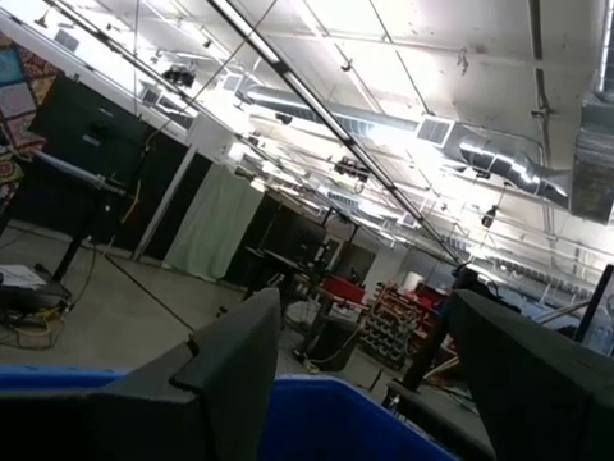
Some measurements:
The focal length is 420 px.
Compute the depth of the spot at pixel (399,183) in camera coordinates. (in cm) Its depth is about 574.0 cm.
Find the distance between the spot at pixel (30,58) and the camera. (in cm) Maybe 395.5 cm.
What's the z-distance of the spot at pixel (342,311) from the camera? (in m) 4.939 m.
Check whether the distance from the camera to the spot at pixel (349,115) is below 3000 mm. No.
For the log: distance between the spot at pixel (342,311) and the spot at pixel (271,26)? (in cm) Best guess: 318.5 cm.
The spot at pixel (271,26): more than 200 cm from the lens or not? Yes.
